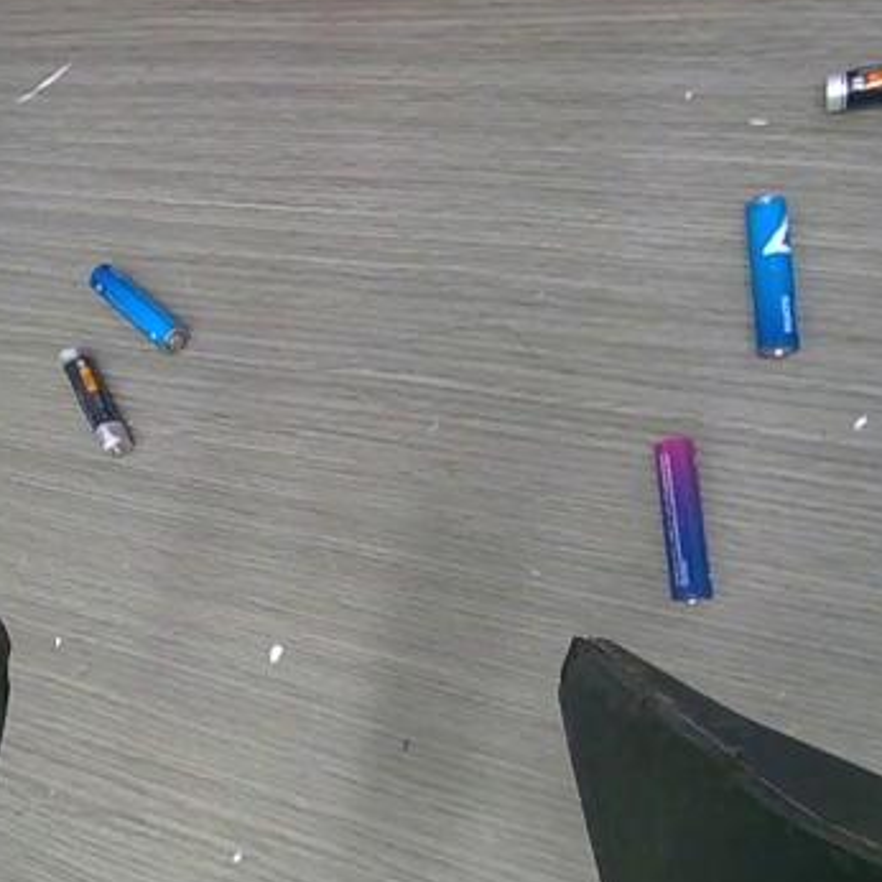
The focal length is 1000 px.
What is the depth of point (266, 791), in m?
0.298
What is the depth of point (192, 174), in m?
0.345
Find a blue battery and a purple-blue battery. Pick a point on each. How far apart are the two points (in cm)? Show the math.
Blue battery: at (768, 212), depth ≈ 26.1 cm
Purple-blue battery: at (671, 455), depth ≈ 26.2 cm
Gap across the image ≈ 6.9 cm
Depth gap = 26.2 - 26.1 = 0.1 cm
Straight-line distance = sqrt(gap across the image^2 + depth gap^2) = sqrt(6.9^2 + 0.1^2) = 6.9 cm
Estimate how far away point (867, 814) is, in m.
0.081
